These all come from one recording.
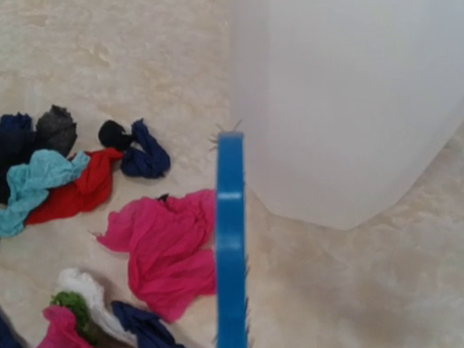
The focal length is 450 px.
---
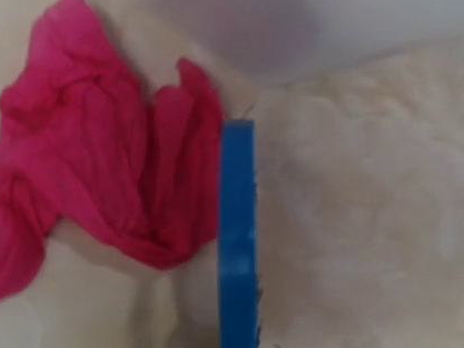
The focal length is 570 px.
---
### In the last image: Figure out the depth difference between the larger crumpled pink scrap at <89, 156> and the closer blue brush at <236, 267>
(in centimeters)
6.0

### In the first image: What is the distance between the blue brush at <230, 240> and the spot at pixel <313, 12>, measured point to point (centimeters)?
13.8

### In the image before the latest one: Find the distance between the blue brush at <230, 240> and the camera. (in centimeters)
11.6

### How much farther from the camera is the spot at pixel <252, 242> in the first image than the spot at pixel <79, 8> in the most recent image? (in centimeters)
16.0

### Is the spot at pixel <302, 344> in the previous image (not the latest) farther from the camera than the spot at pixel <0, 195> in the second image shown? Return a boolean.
true

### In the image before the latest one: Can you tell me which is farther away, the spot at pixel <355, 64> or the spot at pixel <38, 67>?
spot at pixel <38, 67>

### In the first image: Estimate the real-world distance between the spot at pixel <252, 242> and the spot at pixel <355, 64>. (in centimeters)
17.1

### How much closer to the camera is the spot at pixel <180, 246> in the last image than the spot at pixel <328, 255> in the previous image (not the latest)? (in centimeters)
14.9

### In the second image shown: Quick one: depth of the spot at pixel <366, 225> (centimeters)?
25.0

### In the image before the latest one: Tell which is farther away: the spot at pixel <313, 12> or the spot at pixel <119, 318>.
spot at pixel <119, 318>

